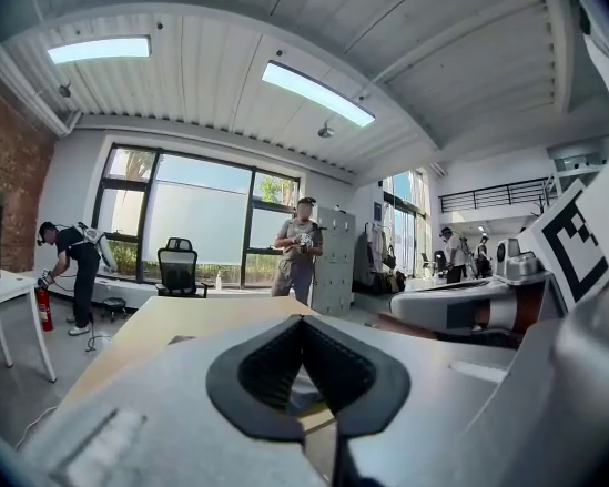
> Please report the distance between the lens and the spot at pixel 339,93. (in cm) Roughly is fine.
Roughly 113 centimeters from the viewpoint.
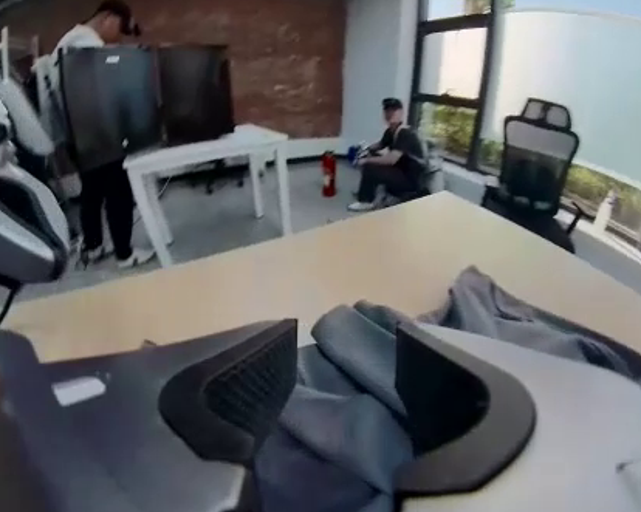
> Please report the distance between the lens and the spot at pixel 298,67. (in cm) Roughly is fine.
Roughly 235 centimeters from the viewpoint.
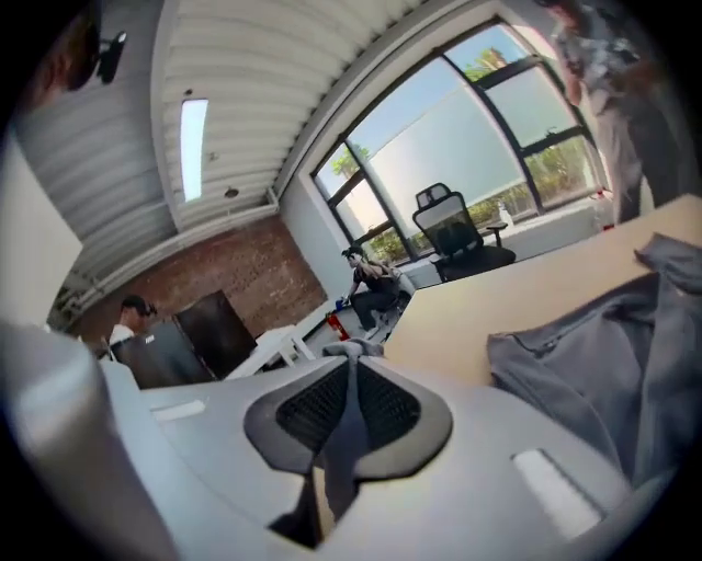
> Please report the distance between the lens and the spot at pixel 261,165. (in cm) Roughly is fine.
Roughly 204 centimeters from the viewpoint.
